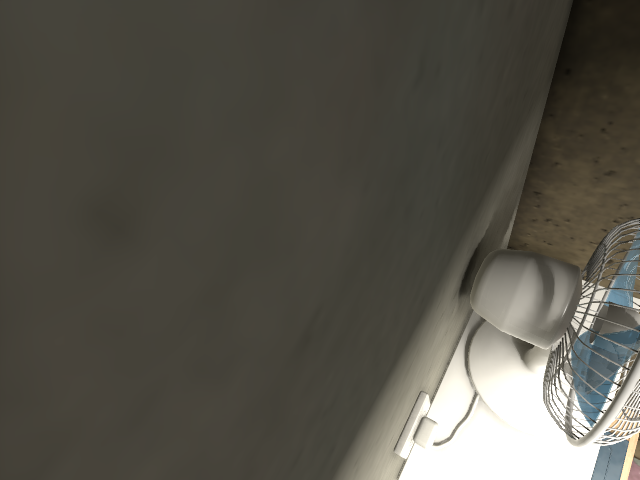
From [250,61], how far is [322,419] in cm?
19.0

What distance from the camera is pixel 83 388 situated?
0.264 feet

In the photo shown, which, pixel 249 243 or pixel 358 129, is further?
pixel 358 129

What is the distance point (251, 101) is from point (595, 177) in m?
0.775

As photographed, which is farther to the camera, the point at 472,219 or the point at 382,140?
the point at 472,219

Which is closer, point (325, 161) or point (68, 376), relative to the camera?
point (68, 376)

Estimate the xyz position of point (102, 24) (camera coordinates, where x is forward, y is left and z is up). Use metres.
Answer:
(0.061, 0.033, 0.033)

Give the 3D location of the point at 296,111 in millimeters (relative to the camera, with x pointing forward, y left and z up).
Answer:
(108, 6, 35)

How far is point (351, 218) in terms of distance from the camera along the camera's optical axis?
0.529ft

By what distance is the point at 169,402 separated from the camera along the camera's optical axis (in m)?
0.105

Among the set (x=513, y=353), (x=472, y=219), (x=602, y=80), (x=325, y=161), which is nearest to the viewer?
(x=325, y=161)

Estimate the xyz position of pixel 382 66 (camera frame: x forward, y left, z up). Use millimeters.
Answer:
(140, -22, 61)

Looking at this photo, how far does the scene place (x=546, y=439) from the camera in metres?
0.622

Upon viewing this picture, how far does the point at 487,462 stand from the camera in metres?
0.627

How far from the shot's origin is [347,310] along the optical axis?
19.3 cm

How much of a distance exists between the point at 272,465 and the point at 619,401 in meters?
0.314

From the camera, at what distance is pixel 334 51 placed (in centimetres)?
11.3

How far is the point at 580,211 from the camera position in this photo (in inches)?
30.46

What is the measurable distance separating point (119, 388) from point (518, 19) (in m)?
0.330

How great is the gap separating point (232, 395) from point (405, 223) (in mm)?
135

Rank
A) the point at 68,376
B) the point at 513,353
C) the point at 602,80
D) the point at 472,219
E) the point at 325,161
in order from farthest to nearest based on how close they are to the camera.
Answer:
1. the point at 513,353
2. the point at 602,80
3. the point at 472,219
4. the point at 325,161
5. the point at 68,376

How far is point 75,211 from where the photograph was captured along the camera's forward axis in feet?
0.220

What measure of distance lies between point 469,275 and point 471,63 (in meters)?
0.378
